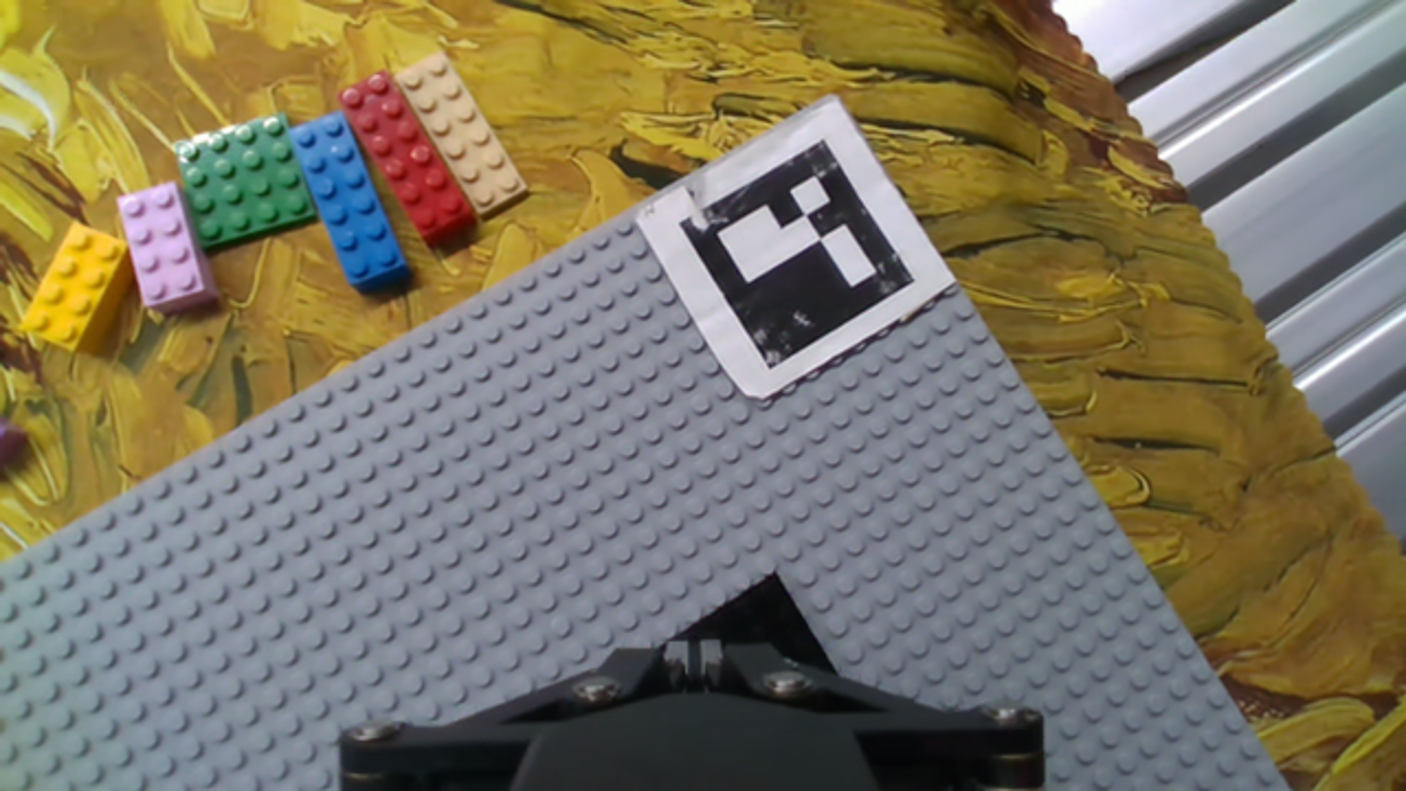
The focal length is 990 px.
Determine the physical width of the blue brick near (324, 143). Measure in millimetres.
16 millimetres.
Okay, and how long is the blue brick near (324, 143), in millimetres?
49 millimetres.
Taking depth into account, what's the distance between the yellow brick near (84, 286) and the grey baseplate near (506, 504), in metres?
0.124 metres.
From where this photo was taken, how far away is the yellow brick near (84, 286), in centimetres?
26.3 centimetres.
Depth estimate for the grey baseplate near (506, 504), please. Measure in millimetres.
269 millimetres.
